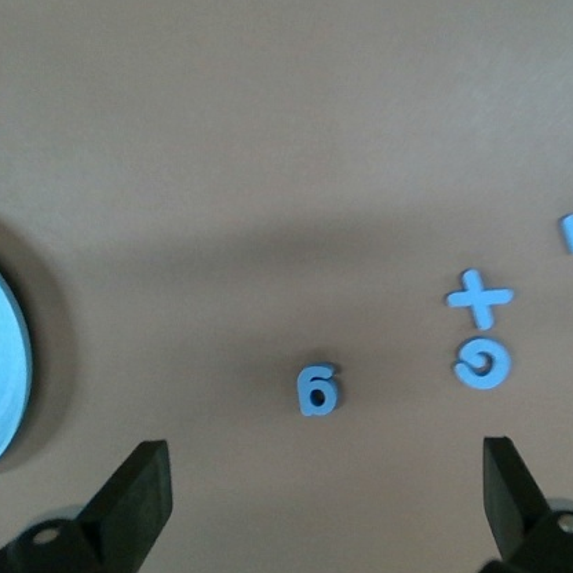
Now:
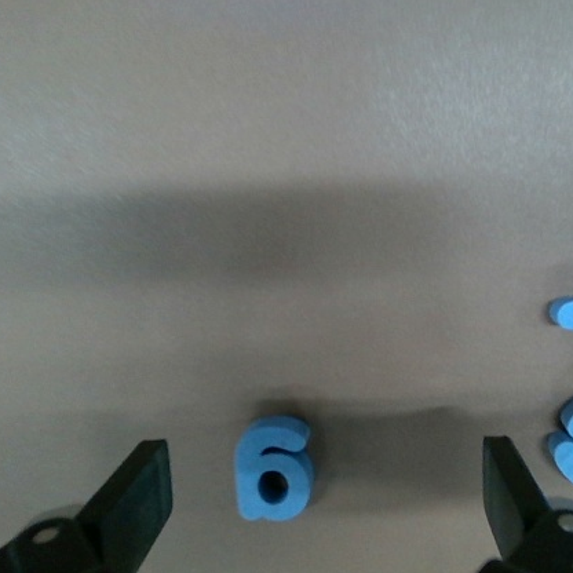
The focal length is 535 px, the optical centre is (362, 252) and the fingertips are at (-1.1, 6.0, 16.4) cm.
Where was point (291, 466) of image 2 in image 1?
[326, 386]
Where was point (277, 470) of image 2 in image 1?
[319, 389]
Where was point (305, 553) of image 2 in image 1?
[336, 432]
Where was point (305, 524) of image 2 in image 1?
[335, 415]
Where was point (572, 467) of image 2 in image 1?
[464, 376]
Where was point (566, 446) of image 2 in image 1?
[460, 365]
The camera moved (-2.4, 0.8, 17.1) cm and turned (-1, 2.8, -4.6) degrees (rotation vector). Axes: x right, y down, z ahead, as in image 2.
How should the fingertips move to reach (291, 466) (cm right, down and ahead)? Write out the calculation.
In image 1: (326, 386)
Lens distortion: small
With the camera's turn undone = (326, 386) rotated by (1, -2.8, 4.6) degrees = (290, 372)
Shift in y = 372 - 466 = -94 px
Pixels from centre = 372 - 252 = 120 px
Depth = (focal length * move down - pixels from centre * move ahead) / shift = (535 * 0.8 - 120 * 17.1) / (-94) = (428 - 2052) / (-94) = -1624 / (-94) = 17.3 cm
Right of the camera = (x - centre x) * depth / focal length = (291 - 362) * 17.3 / 535 = -2.3 cm
Down from the camera = (y - centre y) * depth / focal length = (466 - 252) * 17.3 / 535 = 6.9 cm
From the fingertips = (right, down, depth) - fingertips = (-2.3, 6.9, 17.3) - (-1.1, 6.0, 16.4) = (-1.2, 0.9, 0.9) cm
Would the fingertips close on that exact spot? maybe
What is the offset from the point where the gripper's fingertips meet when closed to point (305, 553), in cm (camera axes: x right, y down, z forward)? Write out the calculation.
In image 1: (336, 432)
Lens distortion: small
With the camera's turn undone = (336, 432) rotated by (1, -2.8, 4.6) degrees = (296, 419)
Shift in y = 419 - 553 = -134 px
Pixels from centre = 419 - 252 = 167 px
Depth = (focal length * move down - pixels from centre * move ahead) / shift = (535 * 0.8 - 167 * 17.1) / (-134) = (428 - 2855.7) / (-134) = -2427.7 / (-134) = 18.1 cm
Right of the camera = (x - centre x) * depth / focal length = (305 - 362) * 18.1 / 535 = -1.9 cm
Down from the camera = (y - centre y) * depth / focal length = (553 - 252) * 18.1 / 535 = 10.2 cm
From the fingertips = (right, down, depth) - fingertips = (-1.9, 10.2, 18.1) - (-1.1, 6.0, 16.4) = (-0.8, 4.2, 1.7) cm
Would the fingertips close on that exact spot? no
